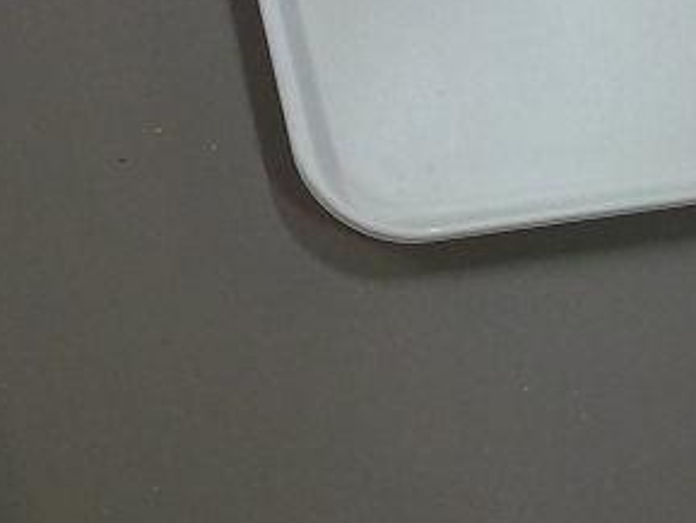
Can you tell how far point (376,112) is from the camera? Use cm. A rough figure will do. Looks like 35 centimeters.
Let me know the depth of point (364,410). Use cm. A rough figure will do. I'd estimate 31 centimeters.
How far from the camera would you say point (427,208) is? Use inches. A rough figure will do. That's 13 inches.
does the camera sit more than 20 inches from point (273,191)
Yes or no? No
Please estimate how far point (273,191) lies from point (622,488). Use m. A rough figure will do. Estimated: 0.13 meters.
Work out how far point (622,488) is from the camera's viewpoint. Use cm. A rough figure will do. About 32 centimeters.
